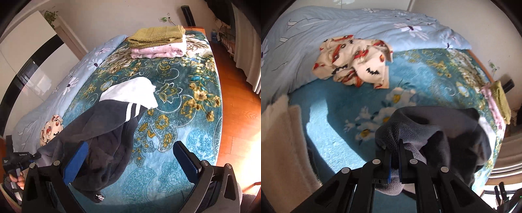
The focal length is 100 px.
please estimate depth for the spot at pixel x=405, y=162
Roughly 7.8 centimeters.
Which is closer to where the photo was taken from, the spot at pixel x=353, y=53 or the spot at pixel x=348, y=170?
The spot at pixel x=348, y=170.
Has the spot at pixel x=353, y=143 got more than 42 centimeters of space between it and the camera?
No
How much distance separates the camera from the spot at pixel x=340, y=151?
It's roughly 23.3 centimeters from the lens.
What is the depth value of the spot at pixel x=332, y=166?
Maybe 20.9 centimeters.
